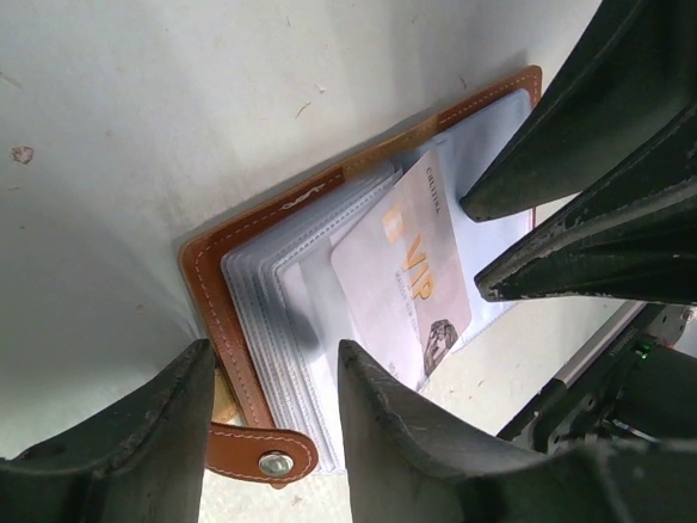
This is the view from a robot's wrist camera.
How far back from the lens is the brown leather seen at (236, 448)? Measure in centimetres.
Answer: 14.5 cm
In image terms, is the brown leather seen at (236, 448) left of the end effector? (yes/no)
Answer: Yes
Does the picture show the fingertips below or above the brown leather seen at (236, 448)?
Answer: Above
